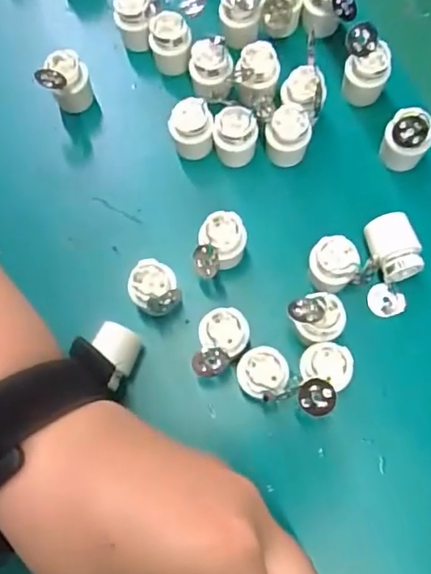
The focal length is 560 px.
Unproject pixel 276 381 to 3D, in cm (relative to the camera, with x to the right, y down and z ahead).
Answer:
(2.6, 4.0, 23.3)

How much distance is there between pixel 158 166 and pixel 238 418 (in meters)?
0.13

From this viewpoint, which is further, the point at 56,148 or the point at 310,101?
the point at 56,148

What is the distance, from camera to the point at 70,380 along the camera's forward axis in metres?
0.20

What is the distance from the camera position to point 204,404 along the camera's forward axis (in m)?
0.27

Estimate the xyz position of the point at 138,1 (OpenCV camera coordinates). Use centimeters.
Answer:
(-3.9, -14.3, 28.3)

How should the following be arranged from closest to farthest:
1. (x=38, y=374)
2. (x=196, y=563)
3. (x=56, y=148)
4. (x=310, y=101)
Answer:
(x=196, y=563) → (x=38, y=374) → (x=310, y=101) → (x=56, y=148)

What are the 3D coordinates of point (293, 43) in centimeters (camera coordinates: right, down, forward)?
(4.3, -13.6, 31.6)

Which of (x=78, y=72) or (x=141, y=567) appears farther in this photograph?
(x=78, y=72)

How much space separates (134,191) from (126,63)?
0.08m

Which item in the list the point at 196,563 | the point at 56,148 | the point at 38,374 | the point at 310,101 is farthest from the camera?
the point at 56,148

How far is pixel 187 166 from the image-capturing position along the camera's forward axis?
0.29 metres

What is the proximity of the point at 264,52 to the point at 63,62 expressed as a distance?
9.9 cm

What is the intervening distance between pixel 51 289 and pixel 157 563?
154 millimetres

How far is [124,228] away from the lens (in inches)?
11.00

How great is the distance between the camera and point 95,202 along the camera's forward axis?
284 millimetres

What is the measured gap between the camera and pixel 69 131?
11.91 inches

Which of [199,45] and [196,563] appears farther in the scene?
[199,45]

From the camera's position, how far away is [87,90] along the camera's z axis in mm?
290

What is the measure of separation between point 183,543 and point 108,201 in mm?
174

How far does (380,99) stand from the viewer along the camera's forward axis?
299mm

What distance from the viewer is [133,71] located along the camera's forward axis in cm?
31.3

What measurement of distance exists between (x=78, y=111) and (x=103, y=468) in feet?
0.64
